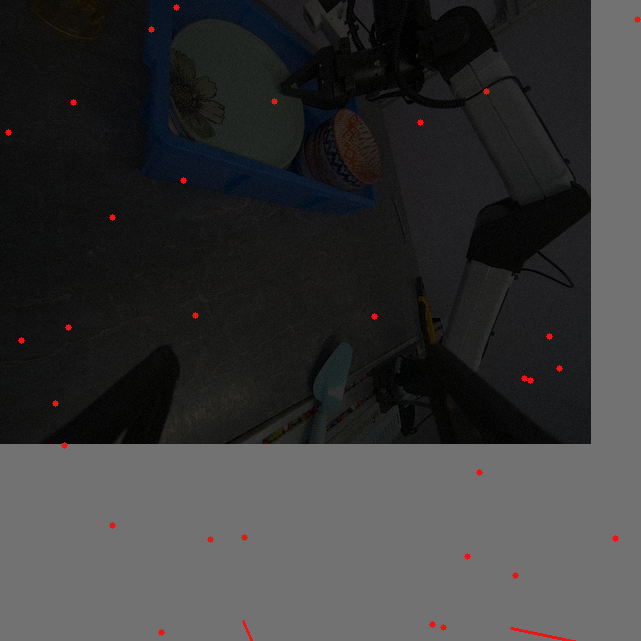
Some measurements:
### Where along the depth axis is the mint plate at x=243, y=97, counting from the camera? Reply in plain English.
The camera sees the mint plate at x=243, y=97 at a depth of 0.365 m.

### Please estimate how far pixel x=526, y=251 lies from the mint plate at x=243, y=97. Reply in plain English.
The vector from pixel x=526, y=251 to the mint plate at x=243, y=97 has a length of 0.436 m.

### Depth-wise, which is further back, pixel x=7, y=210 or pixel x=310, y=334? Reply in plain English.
Between pixel x=7, y=210 and pixel x=310, y=334, the more distant from the lens is pixel x=310, y=334.

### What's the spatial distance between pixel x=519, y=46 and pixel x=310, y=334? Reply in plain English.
The direct distance between pixel x=519, y=46 and pixel x=310, y=334 works out to 0.877 m.

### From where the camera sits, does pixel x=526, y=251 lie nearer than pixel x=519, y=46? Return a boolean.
True

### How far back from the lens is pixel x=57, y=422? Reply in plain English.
From the lens, pixel x=57, y=422 is about 0.196 m away.

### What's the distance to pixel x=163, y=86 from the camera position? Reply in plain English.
Pixel x=163, y=86 lies at roughly 0.217 m from the camera.

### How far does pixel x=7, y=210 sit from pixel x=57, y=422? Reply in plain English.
Straight-line distance, pixel x=57, y=422 to pixel x=7, y=210: 0.162 m.

